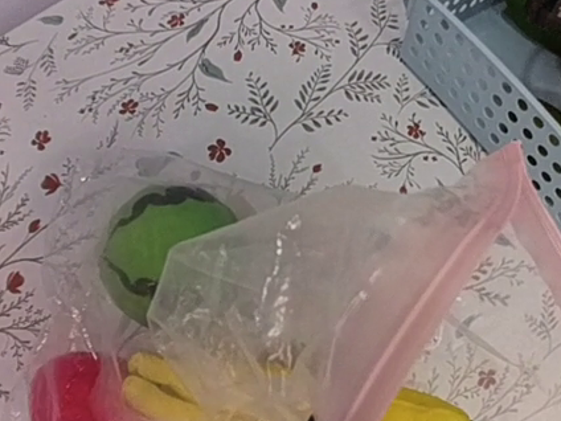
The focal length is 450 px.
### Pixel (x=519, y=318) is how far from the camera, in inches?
Approximately 10.6 inches.

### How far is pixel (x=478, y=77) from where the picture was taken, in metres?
Approximately 0.266 metres.

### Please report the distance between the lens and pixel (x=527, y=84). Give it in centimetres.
Approximately 33.2 centimetres.

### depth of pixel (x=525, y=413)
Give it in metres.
Approximately 0.247 metres.

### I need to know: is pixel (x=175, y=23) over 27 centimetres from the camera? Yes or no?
Yes.

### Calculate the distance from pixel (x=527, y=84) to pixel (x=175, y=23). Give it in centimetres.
Approximately 30.2 centimetres.

